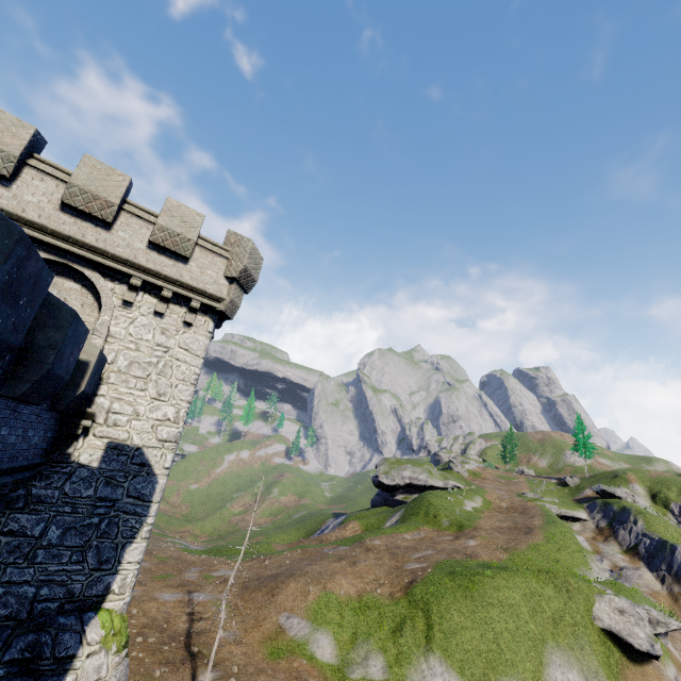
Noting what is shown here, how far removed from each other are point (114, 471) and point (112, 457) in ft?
1.49

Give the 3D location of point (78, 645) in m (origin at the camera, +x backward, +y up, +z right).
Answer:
(-8.71, -7.80, -6.71)

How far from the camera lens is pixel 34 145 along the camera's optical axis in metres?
10.5

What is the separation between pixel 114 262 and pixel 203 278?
2812mm

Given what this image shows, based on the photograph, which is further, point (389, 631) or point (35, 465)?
point (389, 631)

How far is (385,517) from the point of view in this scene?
43.2 m

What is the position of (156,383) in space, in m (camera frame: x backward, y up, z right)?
(-11.61, -1.47, -6.26)

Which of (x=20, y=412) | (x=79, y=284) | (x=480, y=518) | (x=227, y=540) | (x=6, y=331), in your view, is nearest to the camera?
(x=6, y=331)

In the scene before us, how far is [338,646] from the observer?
2003 centimetres

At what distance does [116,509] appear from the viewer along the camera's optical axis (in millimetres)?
10281

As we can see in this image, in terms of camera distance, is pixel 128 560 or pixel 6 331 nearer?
pixel 6 331

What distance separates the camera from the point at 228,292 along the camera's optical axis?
521 inches

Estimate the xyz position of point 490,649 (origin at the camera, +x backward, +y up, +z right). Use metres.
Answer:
(-19.75, -17.93, 8.67)

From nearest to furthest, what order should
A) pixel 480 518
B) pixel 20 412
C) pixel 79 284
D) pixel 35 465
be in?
pixel 20 412 < pixel 35 465 < pixel 79 284 < pixel 480 518

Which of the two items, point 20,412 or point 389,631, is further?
point 389,631

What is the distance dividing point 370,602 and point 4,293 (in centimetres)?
2671

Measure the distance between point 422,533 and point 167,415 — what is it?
103ft

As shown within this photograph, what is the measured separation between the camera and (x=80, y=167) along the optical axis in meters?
10.6

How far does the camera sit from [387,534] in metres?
33.9

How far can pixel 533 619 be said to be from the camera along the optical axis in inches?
825

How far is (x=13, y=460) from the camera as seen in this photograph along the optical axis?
7.31 metres

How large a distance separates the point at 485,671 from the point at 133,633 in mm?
19024

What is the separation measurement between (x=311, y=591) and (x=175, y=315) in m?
20.9
